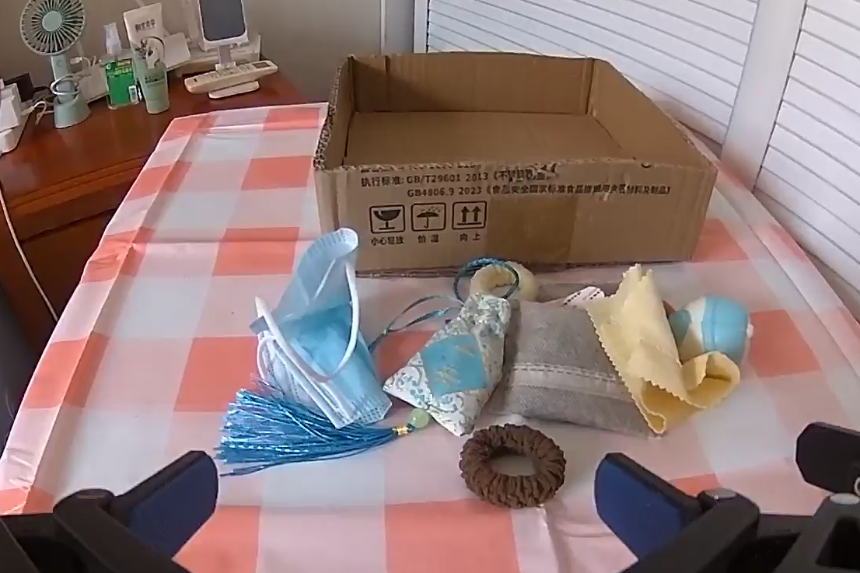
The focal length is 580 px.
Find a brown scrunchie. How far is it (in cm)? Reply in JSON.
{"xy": [512, 468], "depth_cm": 25.9}
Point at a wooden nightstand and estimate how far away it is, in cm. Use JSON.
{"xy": [102, 148], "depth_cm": 64.8}
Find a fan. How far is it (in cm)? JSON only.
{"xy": [55, 30], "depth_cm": 63.8}
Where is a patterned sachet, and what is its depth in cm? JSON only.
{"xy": [453, 369], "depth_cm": 28.1}
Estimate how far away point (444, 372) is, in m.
0.281
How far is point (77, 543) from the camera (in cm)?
7.4
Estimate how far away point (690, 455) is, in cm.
26.3
